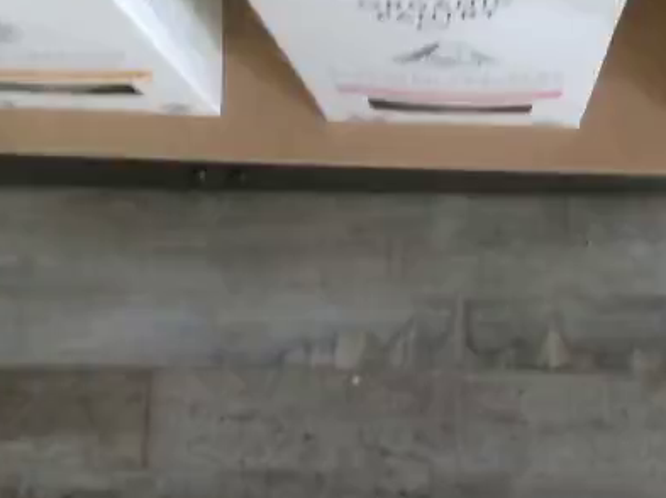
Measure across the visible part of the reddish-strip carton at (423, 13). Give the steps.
True size ~ 11.9 cm
Edges: (256, 13), (621, 13)
Size in pixels = 621 - 256 = 365 px
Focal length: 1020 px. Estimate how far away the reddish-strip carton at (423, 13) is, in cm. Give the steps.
Distance = focal length * true size / size in pixels = 1020 * 11.9 / 365 = 33.3 cm
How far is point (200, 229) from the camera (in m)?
0.55
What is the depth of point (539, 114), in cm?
45.4
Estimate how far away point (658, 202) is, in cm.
55.1
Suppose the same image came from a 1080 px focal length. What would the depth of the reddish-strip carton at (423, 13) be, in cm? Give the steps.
Distance = focal length * true size / size in pixels = 1080 * 11.9 / 365 = 35.2 cm
